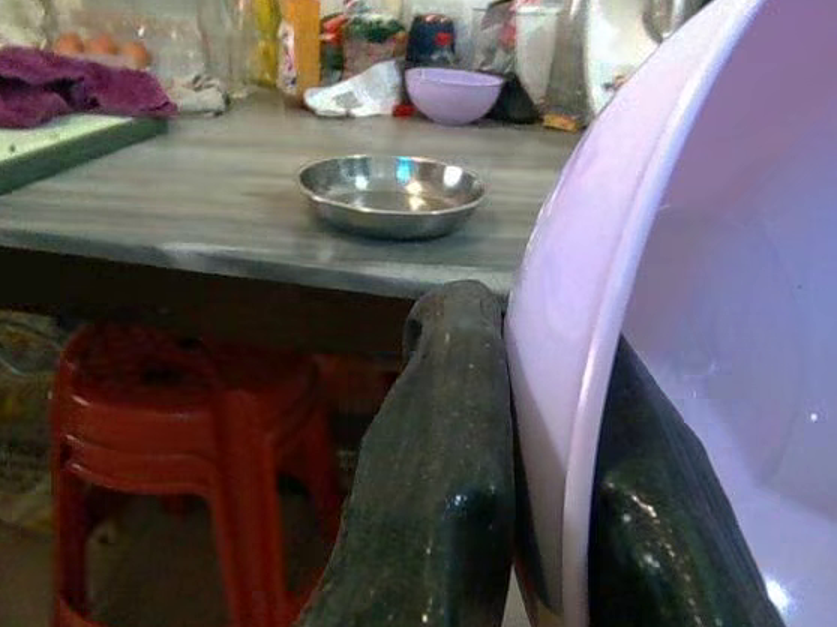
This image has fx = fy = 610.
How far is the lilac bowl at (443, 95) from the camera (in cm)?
87.2
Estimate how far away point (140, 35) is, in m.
0.95
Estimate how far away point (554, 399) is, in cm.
6.2
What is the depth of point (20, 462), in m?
0.98
